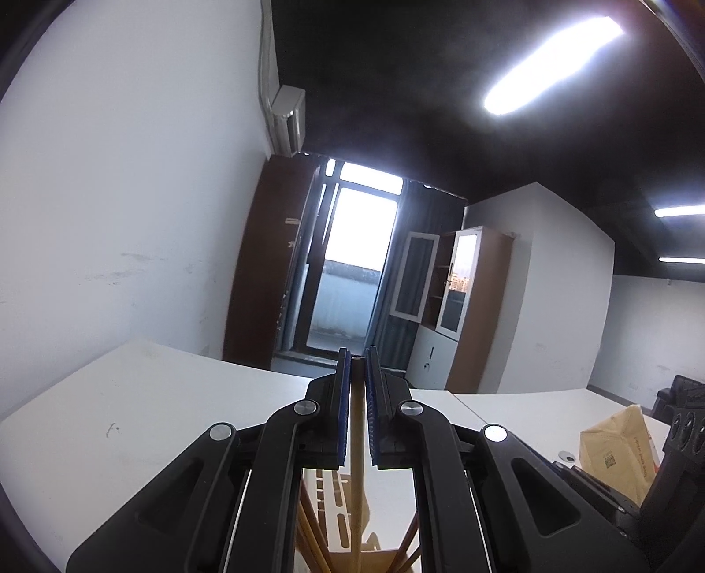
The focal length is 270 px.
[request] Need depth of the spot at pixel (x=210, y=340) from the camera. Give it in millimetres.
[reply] 1649 millimetres
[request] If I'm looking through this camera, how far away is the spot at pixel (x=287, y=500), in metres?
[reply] 0.043 metres
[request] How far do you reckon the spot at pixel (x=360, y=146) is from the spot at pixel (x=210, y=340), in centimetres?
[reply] 236.3 centimetres
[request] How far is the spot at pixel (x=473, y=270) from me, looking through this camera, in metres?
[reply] 2.169 metres
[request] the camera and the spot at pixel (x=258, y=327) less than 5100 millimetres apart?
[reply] yes
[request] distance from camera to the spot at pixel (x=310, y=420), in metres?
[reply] 0.070 metres
